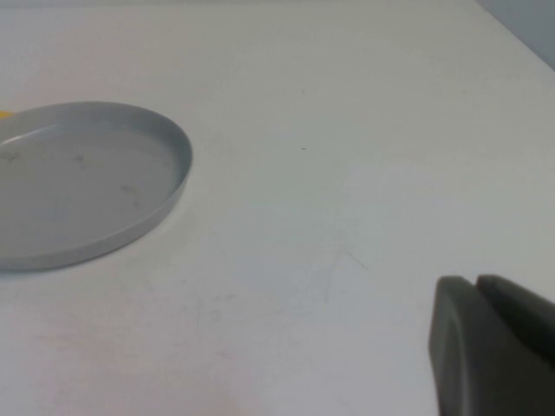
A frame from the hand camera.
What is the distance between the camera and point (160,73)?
22.1 inches or so.
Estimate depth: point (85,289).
Approximately 12.3 inches.
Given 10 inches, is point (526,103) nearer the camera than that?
No.
